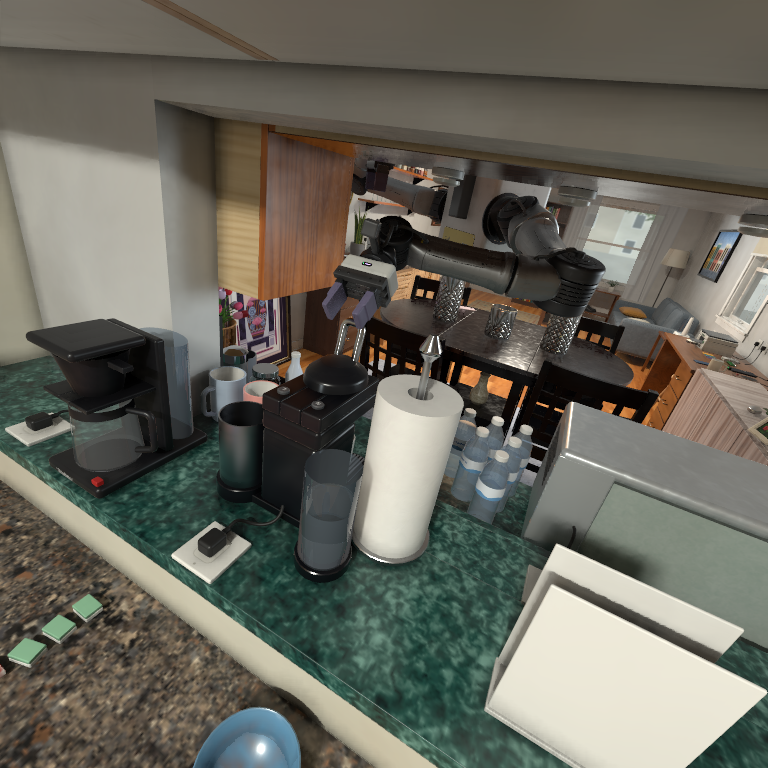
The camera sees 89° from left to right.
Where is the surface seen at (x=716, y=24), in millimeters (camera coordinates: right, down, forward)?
(212, -230, 248)

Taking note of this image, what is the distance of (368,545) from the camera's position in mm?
655

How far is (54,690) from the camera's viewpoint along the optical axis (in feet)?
1.75

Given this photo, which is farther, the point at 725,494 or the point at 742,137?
the point at 725,494

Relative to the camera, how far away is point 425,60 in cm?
40.5

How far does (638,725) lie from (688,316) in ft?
20.28

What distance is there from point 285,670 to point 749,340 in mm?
4869

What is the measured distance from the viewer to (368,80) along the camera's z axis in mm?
475

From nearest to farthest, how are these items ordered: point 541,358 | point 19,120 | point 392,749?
point 392,749 < point 19,120 < point 541,358

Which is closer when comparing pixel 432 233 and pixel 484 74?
pixel 484 74

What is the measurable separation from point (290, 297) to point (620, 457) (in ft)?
11.06

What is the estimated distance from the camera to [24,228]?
36.60 inches

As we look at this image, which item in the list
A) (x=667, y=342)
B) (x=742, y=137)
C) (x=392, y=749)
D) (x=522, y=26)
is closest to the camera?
(x=522, y=26)

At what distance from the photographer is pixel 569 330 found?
7.176ft

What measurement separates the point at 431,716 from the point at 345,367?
1.612 feet

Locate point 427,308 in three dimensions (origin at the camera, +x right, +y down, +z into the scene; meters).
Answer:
(0.306, -0.532, 2.730)

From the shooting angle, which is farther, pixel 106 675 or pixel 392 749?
pixel 106 675

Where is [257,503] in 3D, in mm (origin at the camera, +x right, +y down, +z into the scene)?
(-234, 221, 716)

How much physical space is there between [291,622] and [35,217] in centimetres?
104.5

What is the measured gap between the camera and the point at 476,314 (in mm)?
2807

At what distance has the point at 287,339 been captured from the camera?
365.7 centimetres

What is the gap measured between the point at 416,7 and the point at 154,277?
2.245 ft

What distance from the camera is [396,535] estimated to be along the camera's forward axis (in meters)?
0.63
